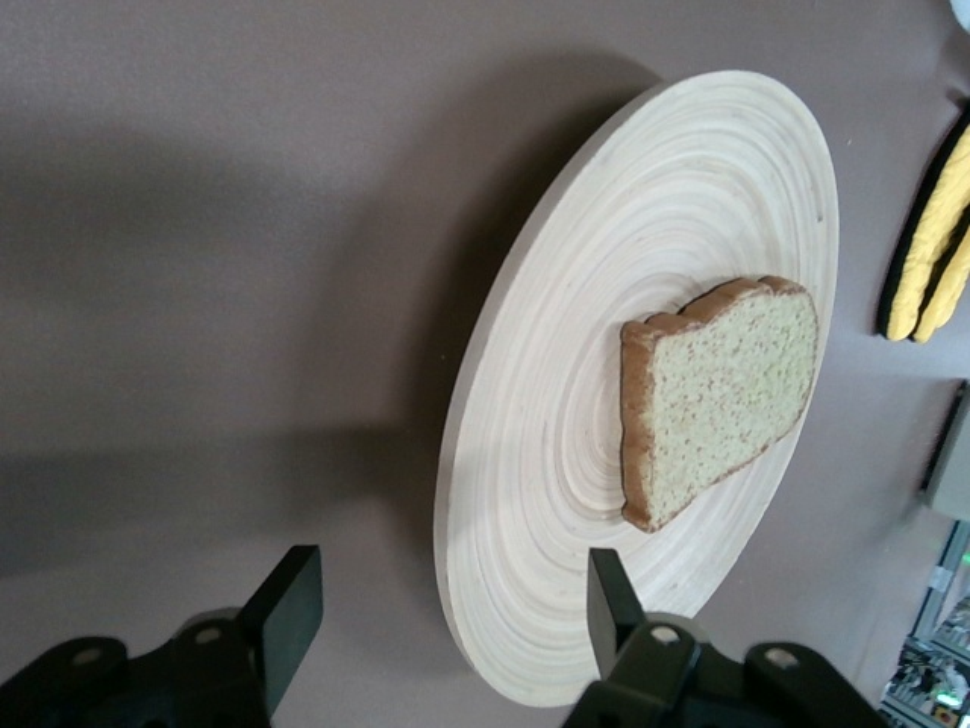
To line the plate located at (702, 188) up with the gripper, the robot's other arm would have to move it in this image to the left.
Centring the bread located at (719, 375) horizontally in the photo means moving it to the left.
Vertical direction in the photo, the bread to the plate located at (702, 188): up.
